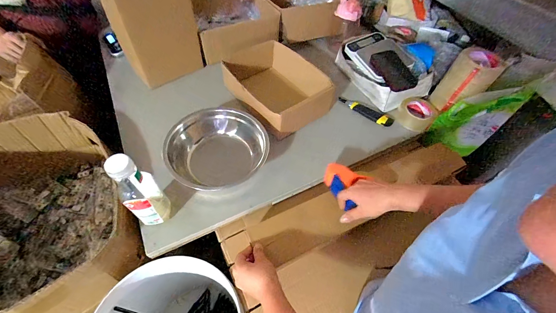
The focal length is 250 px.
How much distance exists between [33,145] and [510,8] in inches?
53.08

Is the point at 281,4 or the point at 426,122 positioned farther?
the point at 281,4

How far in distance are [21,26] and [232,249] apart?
3.621 ft

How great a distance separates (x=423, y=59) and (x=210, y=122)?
69.0 centimetres

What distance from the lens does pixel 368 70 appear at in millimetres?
820

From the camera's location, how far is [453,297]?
0.757ft

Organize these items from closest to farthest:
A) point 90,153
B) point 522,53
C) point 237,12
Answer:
1. point 522,53
2. point 90,153
3. point 237,12

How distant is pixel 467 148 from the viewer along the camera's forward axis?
82.9cm

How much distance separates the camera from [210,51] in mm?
916

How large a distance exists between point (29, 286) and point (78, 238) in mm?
144

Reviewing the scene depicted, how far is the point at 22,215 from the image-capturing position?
0.728 meters

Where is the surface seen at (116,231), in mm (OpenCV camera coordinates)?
(-340, 158, 525)

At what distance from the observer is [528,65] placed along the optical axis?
0.616 meters

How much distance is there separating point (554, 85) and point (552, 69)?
1.44 inches

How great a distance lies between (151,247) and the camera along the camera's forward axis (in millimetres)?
538

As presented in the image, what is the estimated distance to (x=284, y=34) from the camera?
1045mm

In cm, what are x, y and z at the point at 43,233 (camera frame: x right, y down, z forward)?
(-68.8, 22.6, 73.4)

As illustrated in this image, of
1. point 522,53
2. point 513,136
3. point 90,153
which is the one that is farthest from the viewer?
point 90,153

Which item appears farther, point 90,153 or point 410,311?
point 90,153

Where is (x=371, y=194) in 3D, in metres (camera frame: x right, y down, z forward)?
(0.178, 0.073, 0.478)

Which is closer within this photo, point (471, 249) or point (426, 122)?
point (471, 249)

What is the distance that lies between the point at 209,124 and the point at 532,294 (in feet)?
2.166

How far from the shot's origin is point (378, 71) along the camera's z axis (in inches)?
31.84
